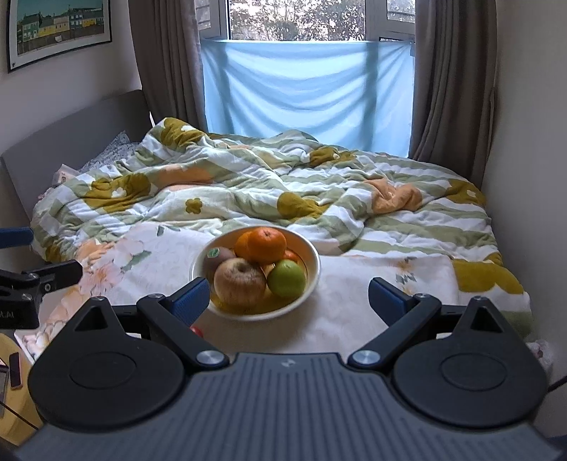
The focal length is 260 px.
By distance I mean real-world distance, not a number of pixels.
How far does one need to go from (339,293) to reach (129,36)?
195.2 cm

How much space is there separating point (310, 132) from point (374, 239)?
0.982 metres

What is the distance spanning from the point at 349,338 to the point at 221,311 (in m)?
0.170

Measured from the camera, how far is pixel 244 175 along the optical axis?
40.40 inches

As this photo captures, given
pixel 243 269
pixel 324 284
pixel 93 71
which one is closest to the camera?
pixel 243 269

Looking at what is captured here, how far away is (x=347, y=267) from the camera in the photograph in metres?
0.428

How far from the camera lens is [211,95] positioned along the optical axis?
152.6cm

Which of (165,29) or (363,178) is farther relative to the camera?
(165,29)

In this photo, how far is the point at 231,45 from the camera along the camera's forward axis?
4.318 ft

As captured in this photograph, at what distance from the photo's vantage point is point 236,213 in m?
0.866

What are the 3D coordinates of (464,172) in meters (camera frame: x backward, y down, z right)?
(-1.170, -0.300, 0.980)

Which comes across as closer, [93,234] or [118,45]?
[93,234]

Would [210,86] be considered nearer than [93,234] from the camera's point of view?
No

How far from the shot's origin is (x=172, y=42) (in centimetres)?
117.5

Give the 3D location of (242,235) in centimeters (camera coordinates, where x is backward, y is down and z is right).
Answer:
(-42.2, 0.9, -6.6)

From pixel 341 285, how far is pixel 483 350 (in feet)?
1.155

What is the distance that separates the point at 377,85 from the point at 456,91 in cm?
45.0

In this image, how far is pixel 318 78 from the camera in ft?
4.326

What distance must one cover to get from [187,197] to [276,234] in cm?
63.1

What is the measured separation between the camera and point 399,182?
1000 mm

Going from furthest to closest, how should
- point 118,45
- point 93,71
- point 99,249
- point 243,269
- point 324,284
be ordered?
point 118,45
point 93,71
point 99,249
point 324,284
point 243,269

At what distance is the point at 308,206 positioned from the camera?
0.826 metres

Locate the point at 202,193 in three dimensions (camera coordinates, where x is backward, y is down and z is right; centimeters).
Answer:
(-90.8, -13.1, -28.6)
